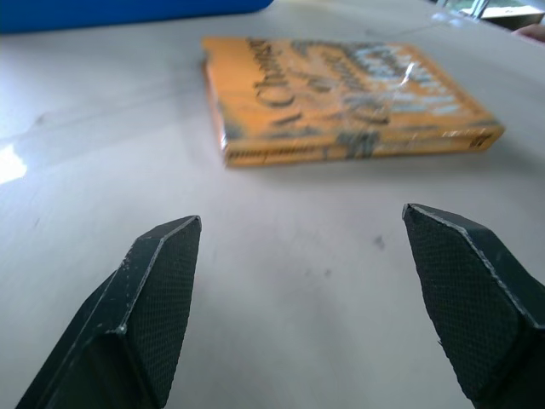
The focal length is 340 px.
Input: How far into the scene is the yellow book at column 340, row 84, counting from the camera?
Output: approx. 264 mm
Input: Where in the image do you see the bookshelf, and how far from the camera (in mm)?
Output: This photo doesn't show any bookshelf.
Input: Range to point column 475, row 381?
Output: approx. 67 mm
